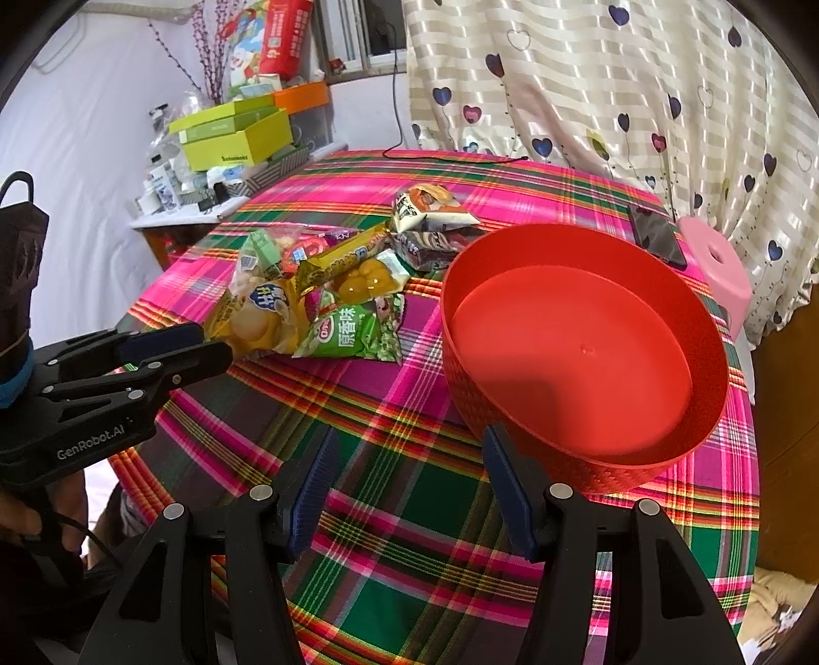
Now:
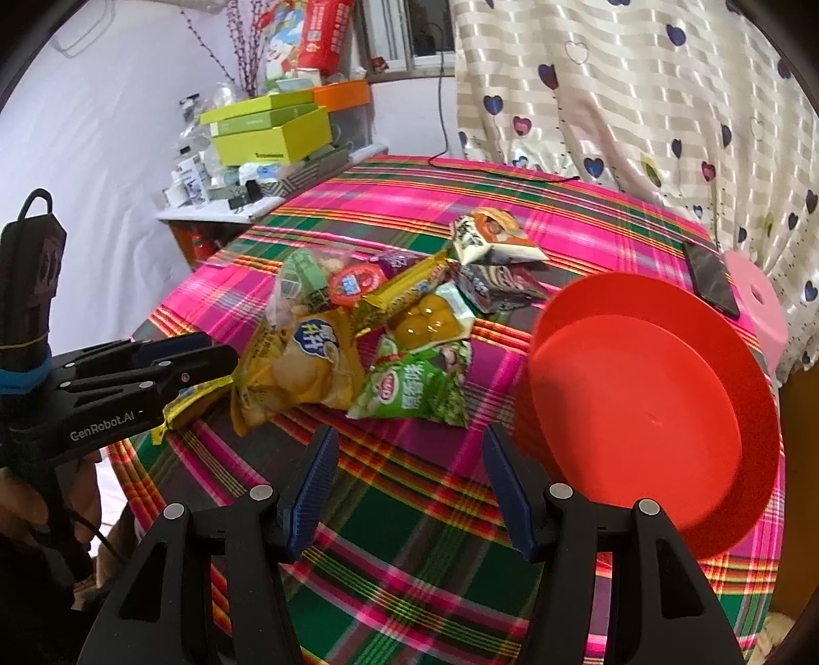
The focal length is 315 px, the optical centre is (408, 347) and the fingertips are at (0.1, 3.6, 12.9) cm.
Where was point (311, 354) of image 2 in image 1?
[263, 308]
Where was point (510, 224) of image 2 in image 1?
[442, 195]
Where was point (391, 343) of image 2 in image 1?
[329, 294]
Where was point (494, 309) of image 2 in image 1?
[428, 267]
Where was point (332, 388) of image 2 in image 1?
[282, 337]
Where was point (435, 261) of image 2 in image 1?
[374, 232]
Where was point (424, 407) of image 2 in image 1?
[357, 345]
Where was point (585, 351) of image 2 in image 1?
[513, 296]
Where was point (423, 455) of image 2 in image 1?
[362, 390]
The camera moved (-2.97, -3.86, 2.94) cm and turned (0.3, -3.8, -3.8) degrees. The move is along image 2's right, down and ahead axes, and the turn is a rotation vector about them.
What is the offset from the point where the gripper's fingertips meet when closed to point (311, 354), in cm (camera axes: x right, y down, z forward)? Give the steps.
Same point in image 1: (263, 308)
Lens distortion: too large to triangulate
Depth by eye ≈ 19.4 cm
Right of the camera ≈ -6.2 cm
Down from the camera ≈ 0.4 cm
Offset = (right, down, depth) − fingertips = (-6.2, 0.4, 19.4) − (0.1, 3.6, 12.9) = (-6.3, -3.2, 6.5) cm
If I closed now, would that point be between the fingertips? no
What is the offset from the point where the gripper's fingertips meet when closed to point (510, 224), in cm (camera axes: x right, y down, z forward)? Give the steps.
Same point in image 1: (442, 195)
Lens distortion: too large to triangulate
Depth by eye ≈ 27.4 cm
Right of the camera ≈ 9.7 cm
Down from the camera ≈ -11.8 cm
Offset = (right, down, depth) − fingertips = (9.7, -11.8, 27.4) − (0.1, 3.6, 12.9) = (9.6, -15.4, 14.5) cm
If I closed now, would that point be between the fingertips? no
